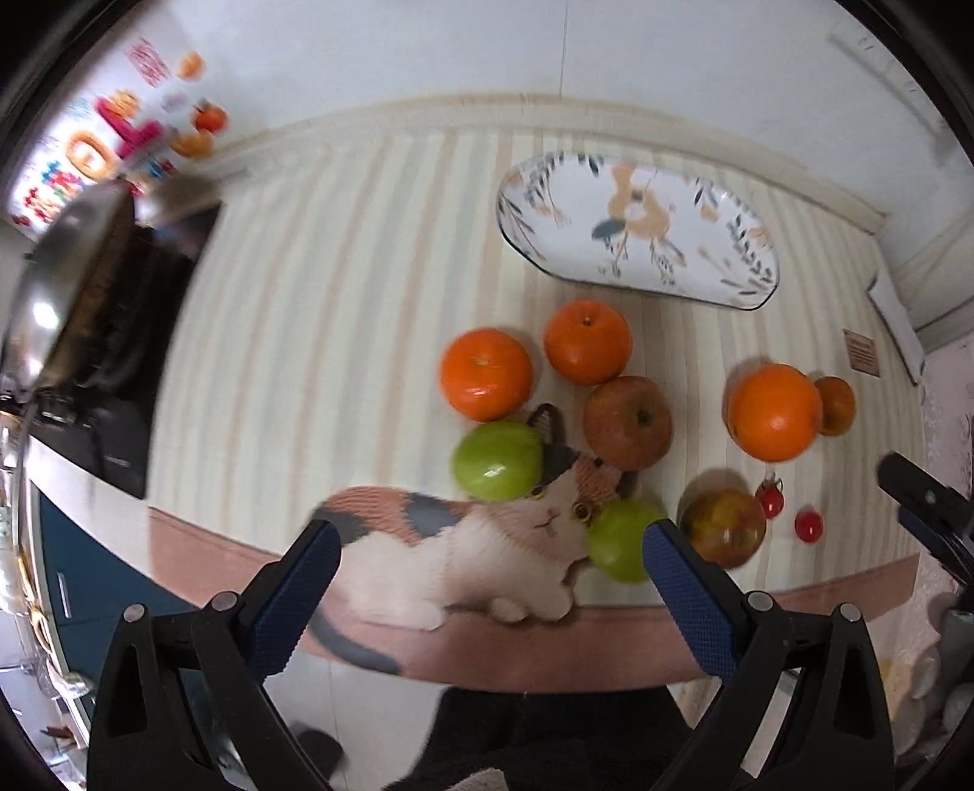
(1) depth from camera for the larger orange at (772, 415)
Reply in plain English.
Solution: Depth: 8.5 inches.
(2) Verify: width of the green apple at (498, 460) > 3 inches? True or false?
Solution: False.
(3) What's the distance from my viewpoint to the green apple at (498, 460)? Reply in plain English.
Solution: Close to 9.3 inches.
